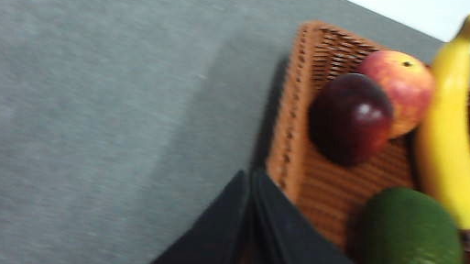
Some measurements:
the banana along-axis distance ahead of gripper	205 millimeters
the wicker basket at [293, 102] ahead of fingertips along the gripper's axis	144 millimeters
remaining gripper advance to the avocado	68 millimeters
forward distance from fingertips along the approach axis to the dark red fruit	163 millimeters
